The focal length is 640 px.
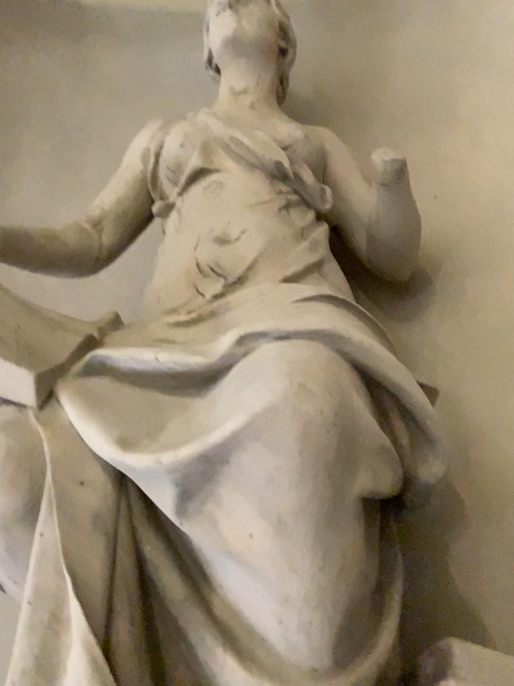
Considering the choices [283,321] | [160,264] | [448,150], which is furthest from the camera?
[448,150]

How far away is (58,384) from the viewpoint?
1420 mm

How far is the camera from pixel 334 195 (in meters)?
2.27

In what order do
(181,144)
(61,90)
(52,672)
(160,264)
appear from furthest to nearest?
(61,90)
(181,144)
(160,264)
(52,672)

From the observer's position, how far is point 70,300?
2.73 meters

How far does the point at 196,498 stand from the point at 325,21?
2815mm

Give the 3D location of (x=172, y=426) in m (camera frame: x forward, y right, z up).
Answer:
(1.24, -0.16, -0.16)

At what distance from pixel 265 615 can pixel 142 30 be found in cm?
314

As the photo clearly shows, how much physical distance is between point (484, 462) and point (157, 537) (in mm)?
1253

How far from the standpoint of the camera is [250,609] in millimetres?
1182

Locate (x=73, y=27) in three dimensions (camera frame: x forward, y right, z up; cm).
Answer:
(330, -95, 162)

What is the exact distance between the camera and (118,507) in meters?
1.28

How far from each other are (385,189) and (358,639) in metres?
1.35

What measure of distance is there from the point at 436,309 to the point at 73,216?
1644mm

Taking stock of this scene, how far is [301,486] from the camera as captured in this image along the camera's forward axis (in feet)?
3.62

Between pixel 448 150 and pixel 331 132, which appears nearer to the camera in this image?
pixel 448 150

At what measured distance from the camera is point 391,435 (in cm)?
141

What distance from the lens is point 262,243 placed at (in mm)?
1914

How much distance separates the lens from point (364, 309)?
214cm

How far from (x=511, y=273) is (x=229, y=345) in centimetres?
139

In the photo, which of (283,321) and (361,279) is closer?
(283,321)

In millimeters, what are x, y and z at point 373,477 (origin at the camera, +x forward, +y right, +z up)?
(1265, 229, -265)
